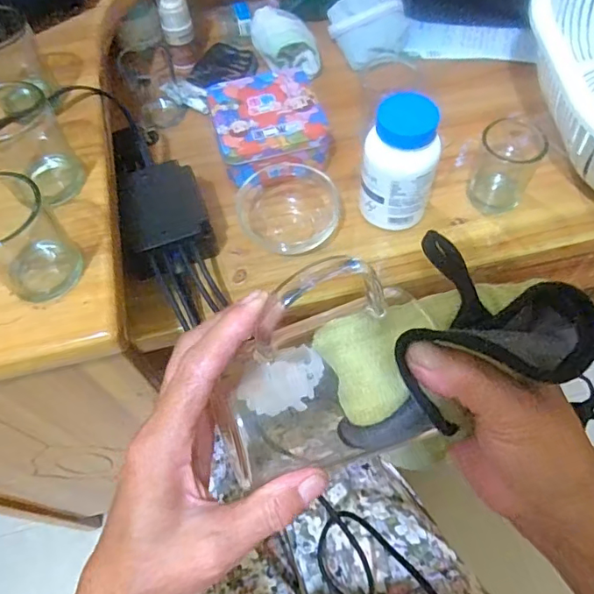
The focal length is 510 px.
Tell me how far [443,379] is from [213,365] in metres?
0.10

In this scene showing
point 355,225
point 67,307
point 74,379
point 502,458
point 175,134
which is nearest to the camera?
point 502,458

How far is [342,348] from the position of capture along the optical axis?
0.26 meters

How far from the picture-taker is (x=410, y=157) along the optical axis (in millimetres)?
399

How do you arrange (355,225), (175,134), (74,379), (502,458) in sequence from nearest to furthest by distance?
(502,458)
(74,379)
(355,225)
(175,134)

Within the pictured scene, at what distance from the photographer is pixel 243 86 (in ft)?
1.61

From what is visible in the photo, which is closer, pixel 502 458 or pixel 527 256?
pixel 502 458

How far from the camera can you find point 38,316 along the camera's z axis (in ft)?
1.06

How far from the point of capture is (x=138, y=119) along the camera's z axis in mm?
530

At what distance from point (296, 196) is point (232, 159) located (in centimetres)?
6.6

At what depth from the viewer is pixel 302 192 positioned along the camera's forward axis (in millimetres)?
468

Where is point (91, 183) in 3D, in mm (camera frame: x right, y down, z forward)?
(-151, -83, 377)

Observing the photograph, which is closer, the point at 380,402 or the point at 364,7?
the point at 380,402

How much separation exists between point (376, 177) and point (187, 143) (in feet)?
0.71

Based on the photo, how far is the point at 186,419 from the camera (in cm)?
22.5

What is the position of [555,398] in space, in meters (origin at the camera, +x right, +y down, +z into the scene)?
(0.123, 0.048, 0.245)

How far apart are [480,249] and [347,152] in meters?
0.16

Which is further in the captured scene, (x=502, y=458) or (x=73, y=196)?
(x=73, y=196)

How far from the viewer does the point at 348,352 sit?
0.839 ft

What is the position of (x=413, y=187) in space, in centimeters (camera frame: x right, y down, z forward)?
(9.4, -8.8, 41.3)

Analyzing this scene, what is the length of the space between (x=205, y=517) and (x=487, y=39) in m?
0.59

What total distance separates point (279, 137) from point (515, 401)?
1.052 feet

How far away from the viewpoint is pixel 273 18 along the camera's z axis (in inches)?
21.66
